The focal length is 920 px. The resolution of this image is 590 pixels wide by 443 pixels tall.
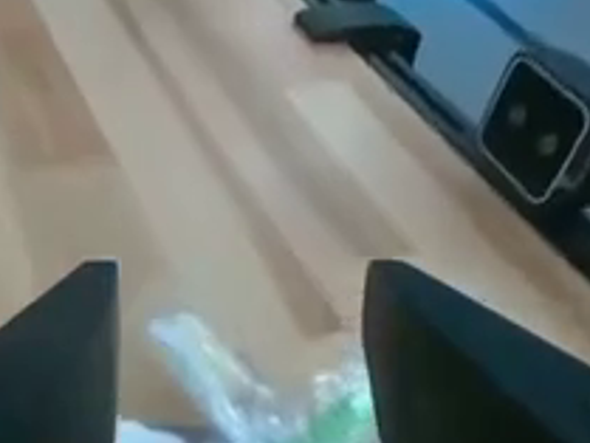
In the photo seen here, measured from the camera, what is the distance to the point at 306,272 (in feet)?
1.028

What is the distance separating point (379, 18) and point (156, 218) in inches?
7.70

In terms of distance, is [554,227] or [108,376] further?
[554,227]

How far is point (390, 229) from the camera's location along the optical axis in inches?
13.40

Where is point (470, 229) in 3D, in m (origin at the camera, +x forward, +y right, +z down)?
(0.350, 0.063, 0.002)

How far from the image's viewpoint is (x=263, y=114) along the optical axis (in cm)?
38.5

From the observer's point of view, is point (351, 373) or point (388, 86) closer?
point (351, 373)

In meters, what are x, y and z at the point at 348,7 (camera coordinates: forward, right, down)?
(0.462, 0.026, -0.109)

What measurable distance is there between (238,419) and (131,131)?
0.151 meters

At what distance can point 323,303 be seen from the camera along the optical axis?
0.993 feet

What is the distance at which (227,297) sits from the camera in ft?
0.969

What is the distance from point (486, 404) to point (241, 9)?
39.9 cm

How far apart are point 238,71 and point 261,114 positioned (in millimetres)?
35

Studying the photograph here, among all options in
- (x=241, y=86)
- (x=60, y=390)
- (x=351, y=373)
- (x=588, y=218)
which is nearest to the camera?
(x=60, y=390)

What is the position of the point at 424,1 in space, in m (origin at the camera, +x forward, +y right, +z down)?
(2.590, 0.357, -0.620)

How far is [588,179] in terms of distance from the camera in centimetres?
34.1

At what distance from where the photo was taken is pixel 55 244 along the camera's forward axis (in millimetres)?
296

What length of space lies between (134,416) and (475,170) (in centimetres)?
19.0

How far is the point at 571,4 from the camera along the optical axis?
2.755 metres

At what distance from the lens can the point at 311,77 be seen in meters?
0.418

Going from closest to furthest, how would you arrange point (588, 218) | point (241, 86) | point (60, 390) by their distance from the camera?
point (60, 390)
point (588, 218)
point (241, 86)

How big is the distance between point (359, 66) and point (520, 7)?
240.0cm
